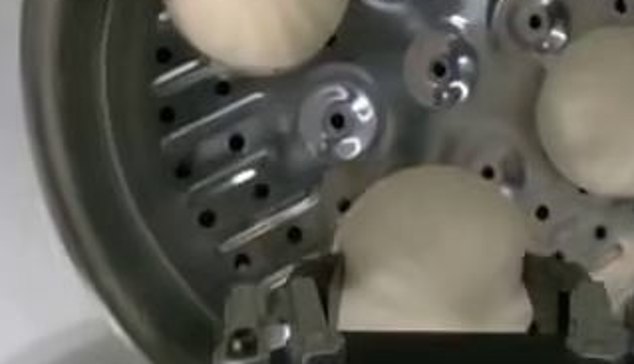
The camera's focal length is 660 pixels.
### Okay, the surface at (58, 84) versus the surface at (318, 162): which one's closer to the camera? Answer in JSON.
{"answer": "surface at (58, 84)"}

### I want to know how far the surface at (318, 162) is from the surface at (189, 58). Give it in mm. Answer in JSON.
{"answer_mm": 67}

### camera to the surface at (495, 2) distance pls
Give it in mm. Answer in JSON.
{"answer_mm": 270}

